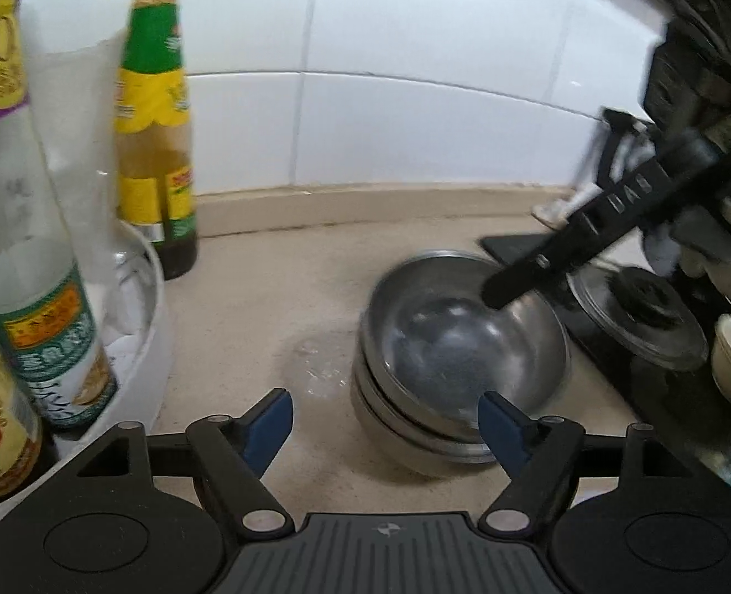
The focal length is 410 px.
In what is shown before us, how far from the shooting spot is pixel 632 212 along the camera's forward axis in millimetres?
147

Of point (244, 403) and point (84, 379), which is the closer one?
point (84, 379)

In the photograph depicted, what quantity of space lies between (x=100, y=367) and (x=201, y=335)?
0.109 m

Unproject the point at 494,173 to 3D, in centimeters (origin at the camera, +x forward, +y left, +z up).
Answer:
(51.3, -17.0, 16.6)

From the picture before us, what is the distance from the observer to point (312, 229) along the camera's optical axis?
0.441 m

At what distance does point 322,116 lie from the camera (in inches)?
15.13

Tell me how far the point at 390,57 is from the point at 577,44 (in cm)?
27.6

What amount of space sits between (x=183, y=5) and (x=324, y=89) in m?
0.164

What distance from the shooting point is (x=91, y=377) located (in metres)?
0.182

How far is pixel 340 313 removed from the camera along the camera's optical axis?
34.0 centimetres

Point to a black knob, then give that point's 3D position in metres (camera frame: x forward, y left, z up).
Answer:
[638,316], at (0.369, -0.290, -0.020)

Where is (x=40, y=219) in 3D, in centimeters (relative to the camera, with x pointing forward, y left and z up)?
(13.3, 13.9, 3.3)

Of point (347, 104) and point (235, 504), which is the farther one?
point (347, 104)

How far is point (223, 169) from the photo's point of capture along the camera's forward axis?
0.379 m

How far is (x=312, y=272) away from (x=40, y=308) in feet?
0.846

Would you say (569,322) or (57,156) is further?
(569,322)

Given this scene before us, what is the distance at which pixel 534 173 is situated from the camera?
539mm

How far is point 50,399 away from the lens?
0.532 feet
